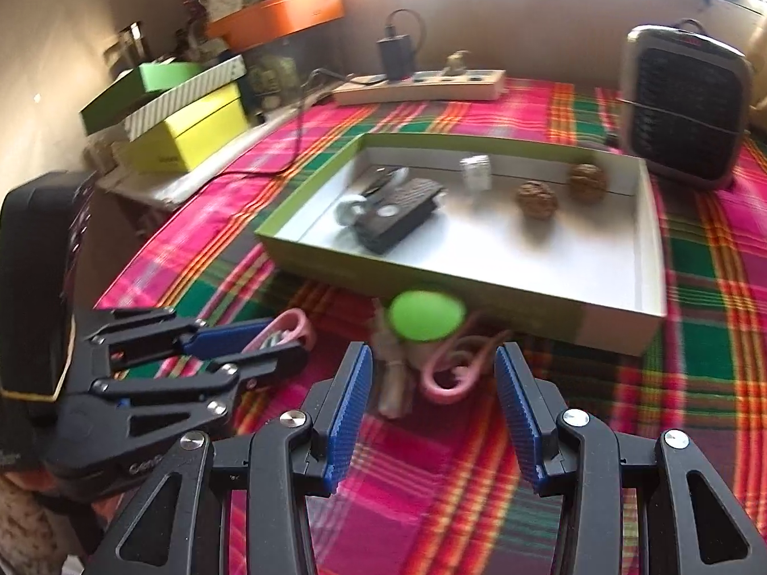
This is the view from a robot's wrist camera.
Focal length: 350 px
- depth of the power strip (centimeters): 40.4
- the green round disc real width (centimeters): 3.4
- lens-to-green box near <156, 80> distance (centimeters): 31.8
